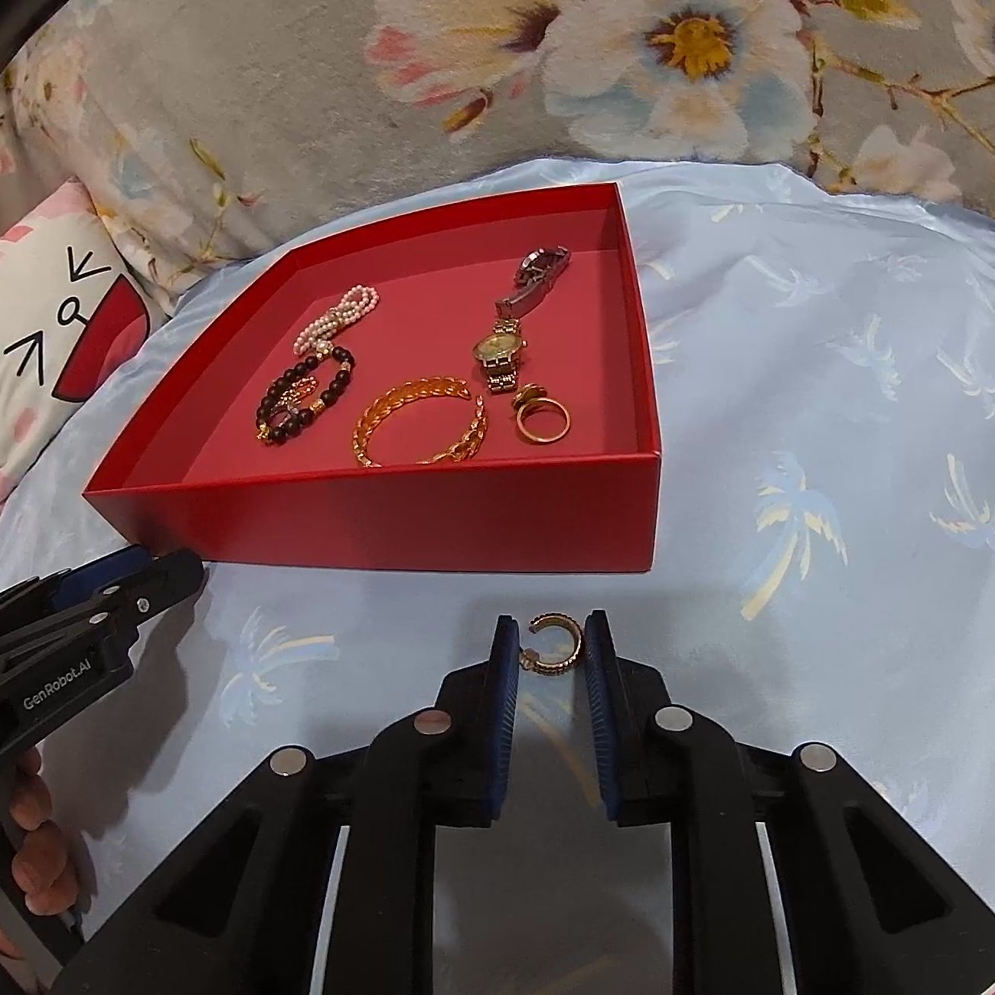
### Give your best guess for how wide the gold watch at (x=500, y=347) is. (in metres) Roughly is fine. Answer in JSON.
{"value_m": 0.02}

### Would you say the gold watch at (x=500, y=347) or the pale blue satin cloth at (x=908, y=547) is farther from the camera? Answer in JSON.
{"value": "gold watch"}

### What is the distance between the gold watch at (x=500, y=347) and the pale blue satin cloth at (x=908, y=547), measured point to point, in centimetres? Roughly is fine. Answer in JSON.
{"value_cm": 18}

